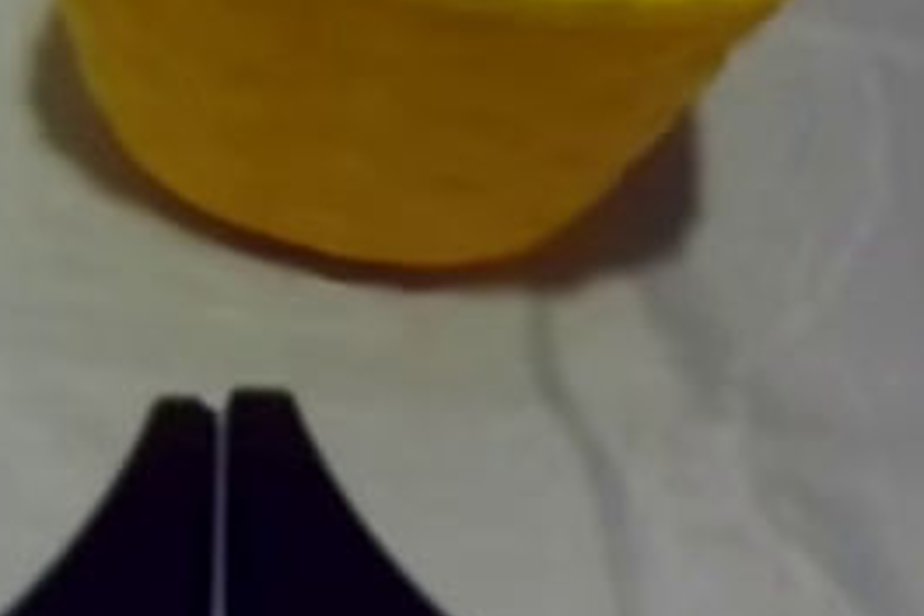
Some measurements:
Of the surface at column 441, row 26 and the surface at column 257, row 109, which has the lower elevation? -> surface at column 257, row 109
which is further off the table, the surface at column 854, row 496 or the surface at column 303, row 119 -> surface at column 303, row 119
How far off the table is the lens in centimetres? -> 25.7
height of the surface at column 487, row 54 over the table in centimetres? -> 8.4
